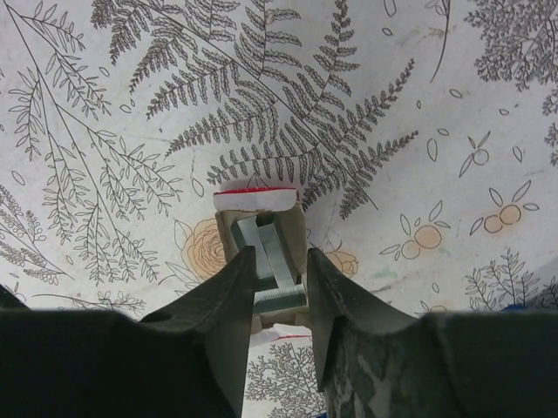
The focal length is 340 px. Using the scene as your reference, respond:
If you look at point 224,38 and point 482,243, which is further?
point 482,243

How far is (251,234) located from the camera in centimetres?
15.3

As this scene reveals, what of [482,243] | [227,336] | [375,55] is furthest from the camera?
[482,243]

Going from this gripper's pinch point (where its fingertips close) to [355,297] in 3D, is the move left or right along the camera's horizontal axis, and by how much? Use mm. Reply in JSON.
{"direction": "right", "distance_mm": 20}

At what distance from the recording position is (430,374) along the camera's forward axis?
3.2 centimetres

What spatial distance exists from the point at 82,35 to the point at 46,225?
9.5cm

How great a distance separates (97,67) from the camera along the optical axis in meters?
0.144

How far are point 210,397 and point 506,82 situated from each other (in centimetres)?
15.2

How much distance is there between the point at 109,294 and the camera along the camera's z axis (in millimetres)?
185

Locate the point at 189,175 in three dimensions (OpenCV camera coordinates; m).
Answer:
(-0.043, -0.017, 0.158)

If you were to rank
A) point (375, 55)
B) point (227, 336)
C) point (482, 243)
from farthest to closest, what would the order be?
point (482, 243), point (375, 55), point (227, 336)

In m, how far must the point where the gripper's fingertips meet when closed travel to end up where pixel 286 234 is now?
0.011

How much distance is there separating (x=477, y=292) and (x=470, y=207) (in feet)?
0.150

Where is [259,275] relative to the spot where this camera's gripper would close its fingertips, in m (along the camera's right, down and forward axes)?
(-0.010, 0.011, 0.014)

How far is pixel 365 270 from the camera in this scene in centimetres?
16.8

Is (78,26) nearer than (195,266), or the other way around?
(78,26)

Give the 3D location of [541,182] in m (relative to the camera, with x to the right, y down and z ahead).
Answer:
(0.113, -0.013, 0.146)

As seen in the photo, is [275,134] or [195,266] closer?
[275,134]

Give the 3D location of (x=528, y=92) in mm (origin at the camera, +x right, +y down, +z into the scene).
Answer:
(98, -48, 135)

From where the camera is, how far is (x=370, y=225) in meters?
0.160

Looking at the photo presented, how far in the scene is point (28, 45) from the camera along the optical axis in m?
0.143

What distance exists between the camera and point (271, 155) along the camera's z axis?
152 mm

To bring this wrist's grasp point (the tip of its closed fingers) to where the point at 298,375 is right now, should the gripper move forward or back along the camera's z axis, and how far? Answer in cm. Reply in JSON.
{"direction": "forward", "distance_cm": 4.5}

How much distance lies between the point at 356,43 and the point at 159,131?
0.299 ft

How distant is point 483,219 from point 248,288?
111 mm

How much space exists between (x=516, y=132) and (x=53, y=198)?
0.703ft

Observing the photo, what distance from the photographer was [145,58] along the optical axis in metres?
0.142
